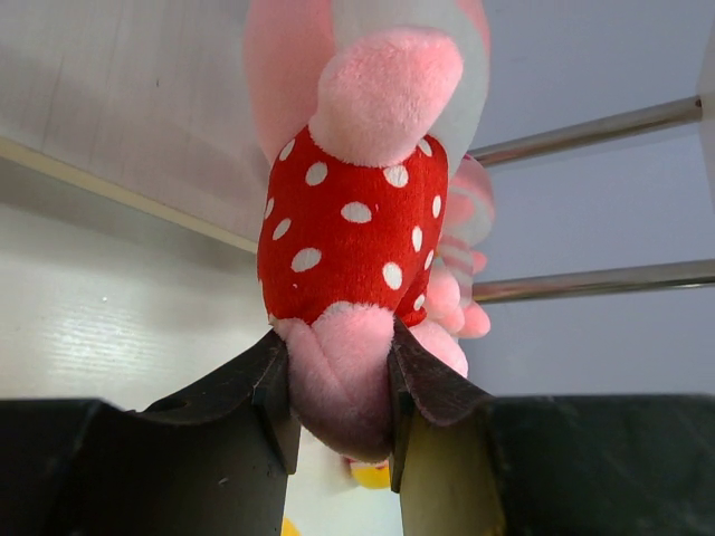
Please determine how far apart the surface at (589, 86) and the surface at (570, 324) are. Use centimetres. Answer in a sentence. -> The vector from the surface at (589, 86) to the surface at (570, 324) has a length of 37.0 cm.
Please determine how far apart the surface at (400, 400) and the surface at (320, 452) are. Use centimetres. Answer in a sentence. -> The vector from the surface at (400, 400) to the surface at (320, 452) has a length of 33.7 cm.
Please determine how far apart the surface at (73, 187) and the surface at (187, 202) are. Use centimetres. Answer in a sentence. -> The vector from the surface at (73, 187) to the surface at (187, 202) has a length of 7.0 cm.
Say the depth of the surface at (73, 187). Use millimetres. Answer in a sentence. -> The range from the camera to the surface at (73, 187) is 227 mm.
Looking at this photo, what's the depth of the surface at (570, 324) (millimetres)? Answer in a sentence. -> In this image, the depth of the surface at (570, 324) is roughly 729 mm.
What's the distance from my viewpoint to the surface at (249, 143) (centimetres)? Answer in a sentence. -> Looking through the camera, the surface at (249, 143) is about 25.4 cm away.
